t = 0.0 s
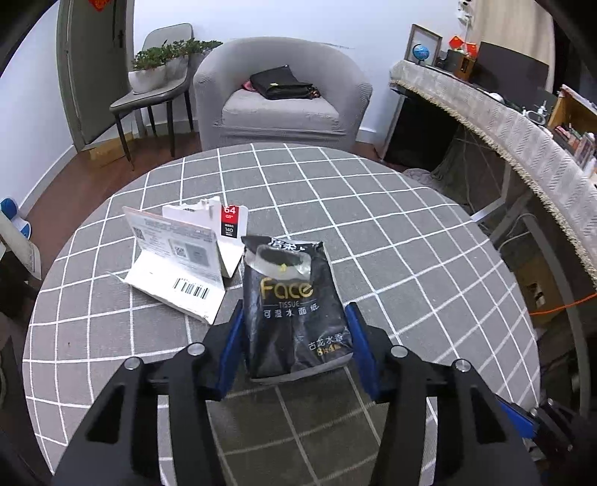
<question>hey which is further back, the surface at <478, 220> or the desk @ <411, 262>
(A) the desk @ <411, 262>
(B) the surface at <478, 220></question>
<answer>(B)</answer>
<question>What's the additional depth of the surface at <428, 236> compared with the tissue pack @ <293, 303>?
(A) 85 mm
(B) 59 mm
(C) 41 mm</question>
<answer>(A)</answer>
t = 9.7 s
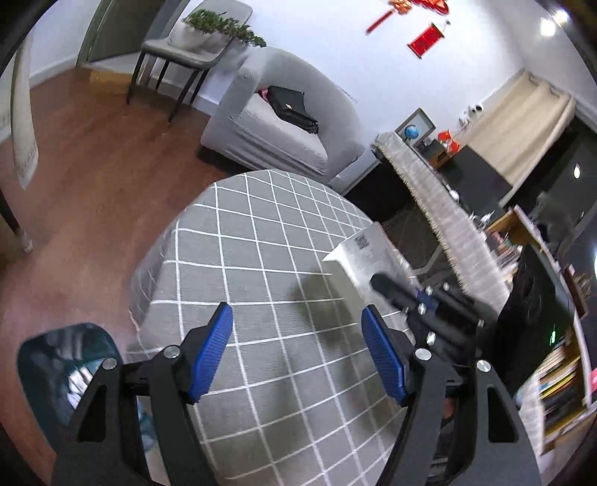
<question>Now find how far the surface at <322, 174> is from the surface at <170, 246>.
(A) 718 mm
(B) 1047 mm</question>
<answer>(B)</answer>
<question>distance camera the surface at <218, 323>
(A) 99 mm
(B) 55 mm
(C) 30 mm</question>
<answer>(A)</answer>
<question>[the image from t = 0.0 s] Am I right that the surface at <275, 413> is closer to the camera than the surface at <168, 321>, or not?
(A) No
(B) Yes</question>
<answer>(B)</answer>
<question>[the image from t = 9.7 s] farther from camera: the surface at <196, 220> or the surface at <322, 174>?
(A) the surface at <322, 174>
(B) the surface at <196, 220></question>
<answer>(A)</answer>
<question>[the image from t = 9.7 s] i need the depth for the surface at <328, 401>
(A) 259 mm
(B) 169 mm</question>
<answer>(B)</answer>
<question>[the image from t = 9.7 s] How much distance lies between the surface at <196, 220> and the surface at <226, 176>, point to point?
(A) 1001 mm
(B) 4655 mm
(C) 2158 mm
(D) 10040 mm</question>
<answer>(A)</answer>
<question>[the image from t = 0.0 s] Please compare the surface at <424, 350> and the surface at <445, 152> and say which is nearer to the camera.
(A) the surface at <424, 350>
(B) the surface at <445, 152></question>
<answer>(A)</answer>
